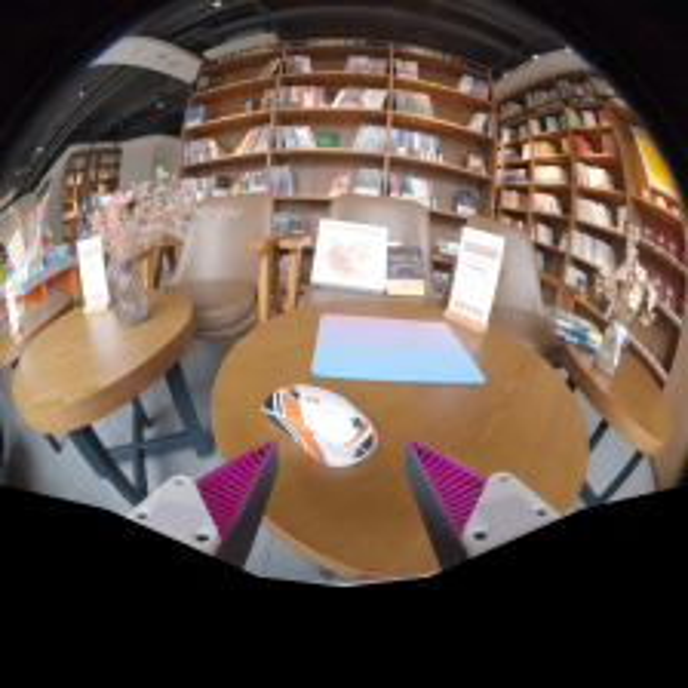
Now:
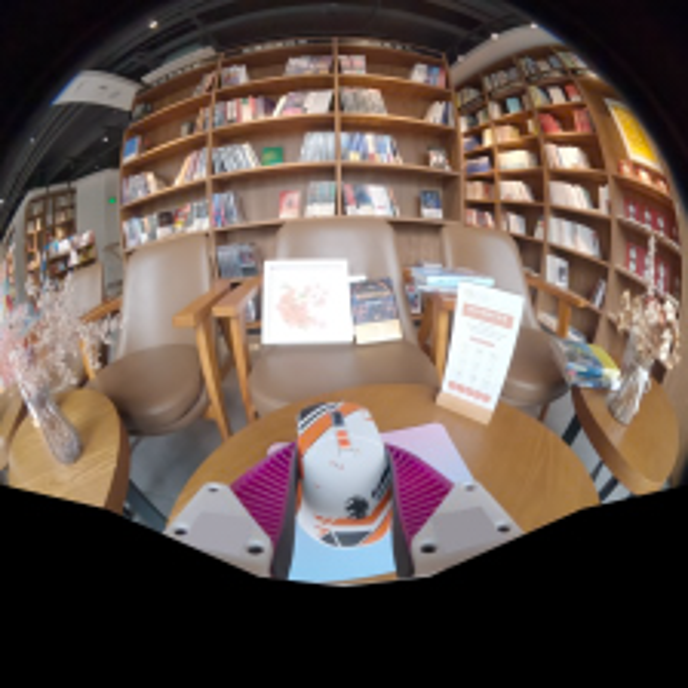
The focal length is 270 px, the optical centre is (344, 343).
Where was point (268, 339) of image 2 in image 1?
[316, 278]
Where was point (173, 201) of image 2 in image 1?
[232, 167]
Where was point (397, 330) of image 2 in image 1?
[421, 288]
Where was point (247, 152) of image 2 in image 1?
[306, 133]
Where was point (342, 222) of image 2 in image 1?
[386, 201]
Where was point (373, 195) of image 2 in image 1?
[414, 186]
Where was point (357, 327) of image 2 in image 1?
[390, 281]
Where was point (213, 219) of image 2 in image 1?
[269, 188]
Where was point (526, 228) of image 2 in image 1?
[553, 239]
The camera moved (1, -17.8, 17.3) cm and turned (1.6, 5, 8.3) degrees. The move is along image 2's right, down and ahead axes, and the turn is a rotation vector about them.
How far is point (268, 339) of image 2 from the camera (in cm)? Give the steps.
In image 1: (316, 278)
Lens distortion: small
With the camera's turn undone = (316, 278) rotated by (-1.6, -5, -8.3) degrees = (284, 291)
Shift in y = 291 − 339 = -48 px
Pixels from centre = 291 − 343 = -52 px
Depth = (focal length × move down − pixels from centre × move ahead) ÷ shift = (270 × (-17.8) − (-52) × 17.3) ÷ (-48) = (-4806 − (-899.6)) ÷ (-48) = -3906.4 ÷ (-48) = 81.4 cm
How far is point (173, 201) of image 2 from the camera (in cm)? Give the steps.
In image 1: (232, 167)
Lens distortion: too large to triangulate
Estimated depth ≈ 153.0 cm
